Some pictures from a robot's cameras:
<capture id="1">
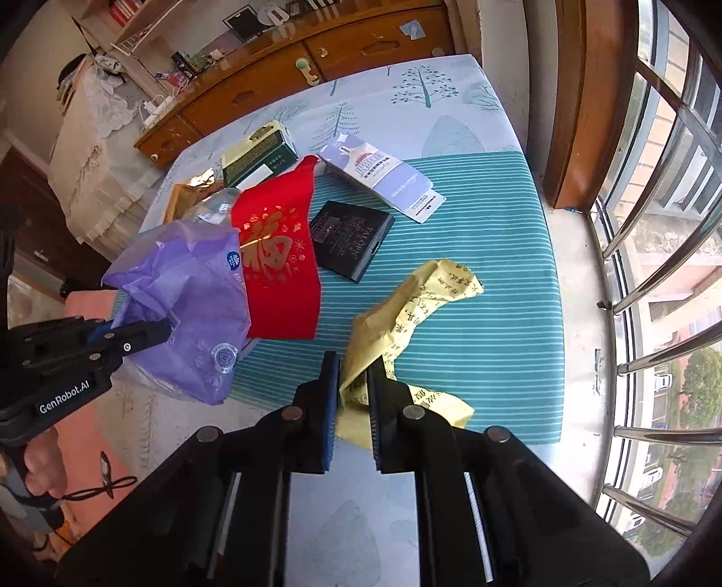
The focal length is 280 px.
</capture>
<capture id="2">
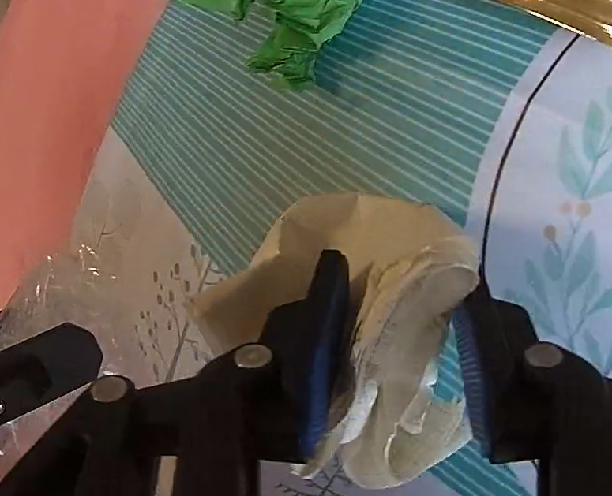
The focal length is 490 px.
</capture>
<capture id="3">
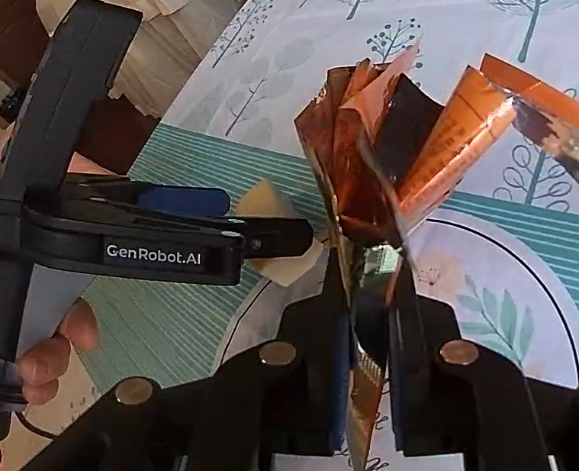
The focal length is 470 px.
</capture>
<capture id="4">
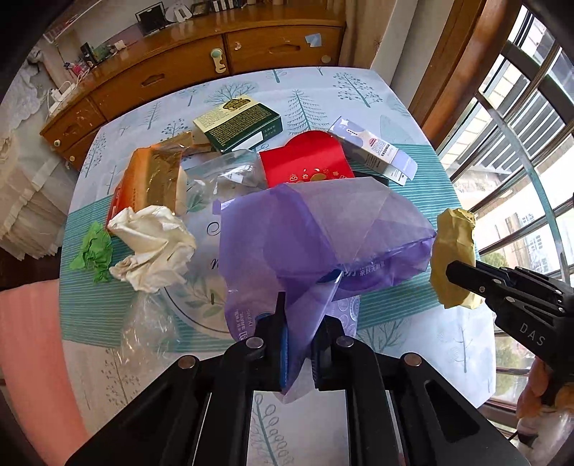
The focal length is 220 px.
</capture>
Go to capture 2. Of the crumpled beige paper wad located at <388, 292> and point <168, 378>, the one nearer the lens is the crumpled beige paper wad located at <388, 292>.
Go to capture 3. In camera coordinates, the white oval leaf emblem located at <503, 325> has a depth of 18 cm.
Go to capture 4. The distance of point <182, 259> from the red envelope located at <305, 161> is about 15 cm.
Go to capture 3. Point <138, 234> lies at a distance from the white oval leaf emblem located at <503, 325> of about 15 cm.
